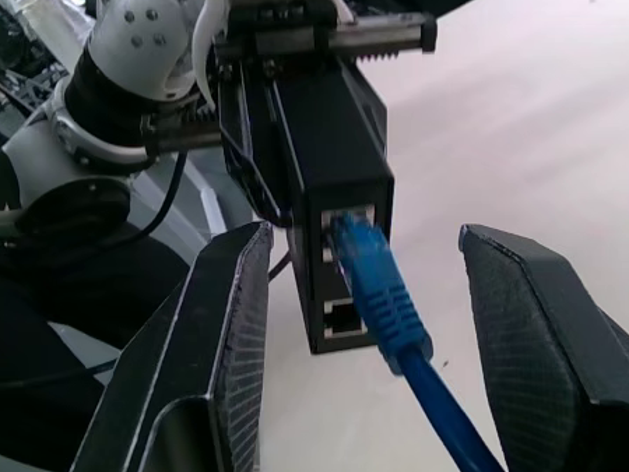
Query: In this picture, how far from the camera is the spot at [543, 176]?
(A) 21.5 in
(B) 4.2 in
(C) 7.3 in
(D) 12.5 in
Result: D
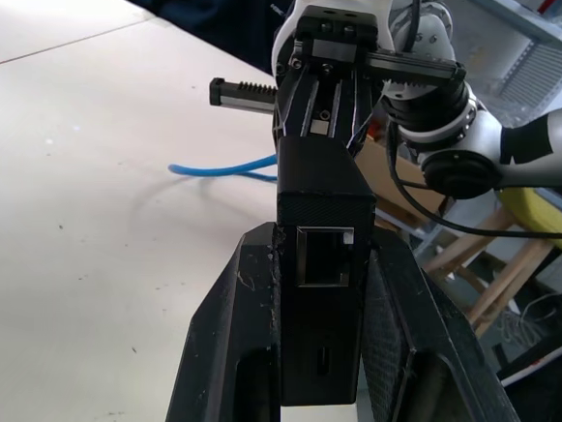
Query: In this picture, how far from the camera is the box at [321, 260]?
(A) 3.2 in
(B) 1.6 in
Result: A
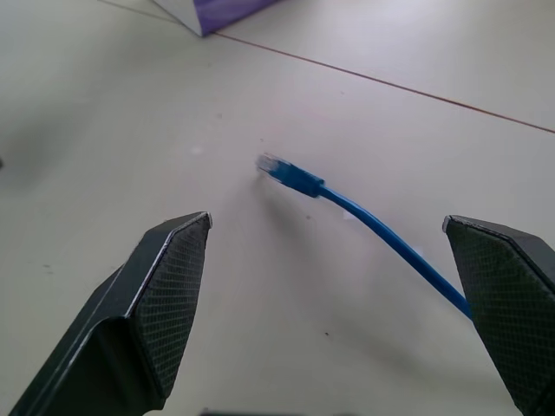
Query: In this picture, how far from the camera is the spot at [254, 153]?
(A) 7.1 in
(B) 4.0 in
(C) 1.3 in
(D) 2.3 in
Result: A
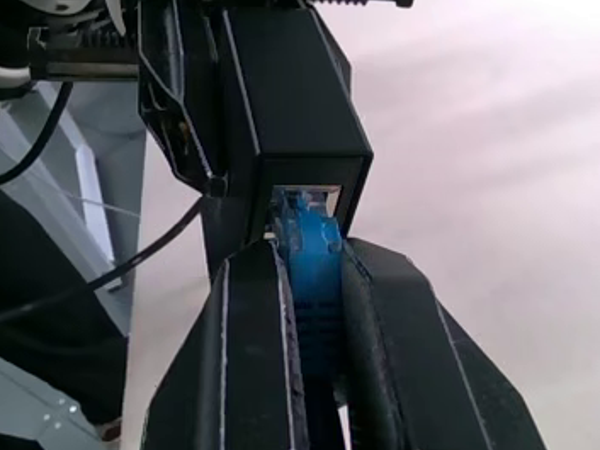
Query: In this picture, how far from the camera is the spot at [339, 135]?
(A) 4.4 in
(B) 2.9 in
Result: A
